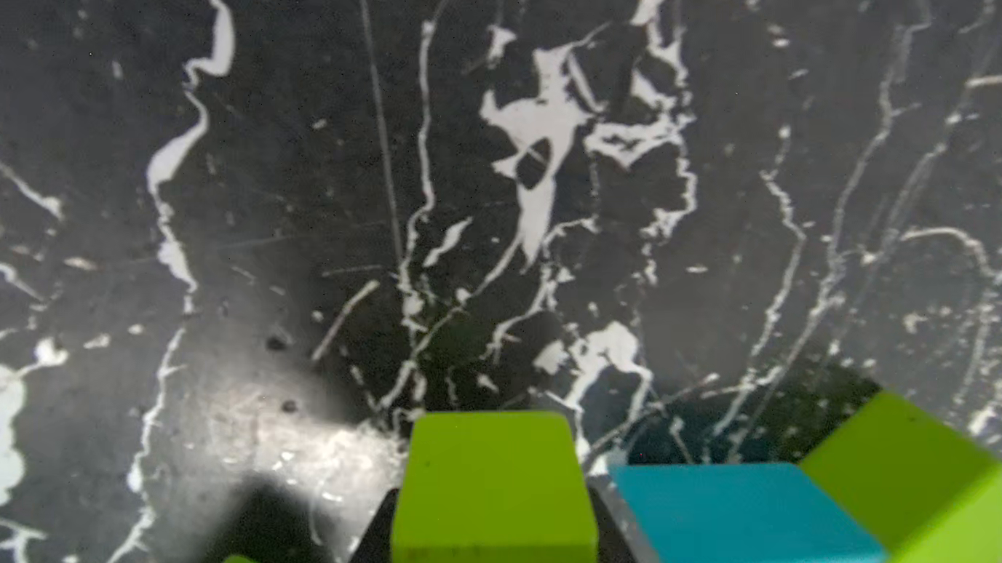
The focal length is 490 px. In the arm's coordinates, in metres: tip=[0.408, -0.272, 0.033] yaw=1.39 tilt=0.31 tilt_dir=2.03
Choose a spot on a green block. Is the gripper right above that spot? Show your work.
Green block: at (490, 537)
Spot straight below the gripper: (495, 518)
Error right in the picture ≈ -0.007 m
Error up in the picture ≈ 0.020 m (as if seen from straight overhead; perspective puts the point's pixel below the landing spot)
Picture right, in the arm's axes = (cos(yaw), sin(yaw)) = (cos(1.39), sin(1.39)) = (0.180, 0.984)
Picture up, in the arm's axes = (-sin(yaw), cos(yaw)) = (-0.984, 0.180)
Move = error right × picture right + error up × picture up = -0.007 × (0.180, 0.984) + 0.020 × (-0.984, 0.180) = (-0.021, -0.003) m
New position = tip + move = (0.408, -0.272) + (-0.021, -0.003) = (0.387, -0.275) m
Length of the move = √((-0.021)² + (-0.003)²) = 0.021 m
Lined up (within 0.02 m)? 0.021 ≥ 0.02, so no
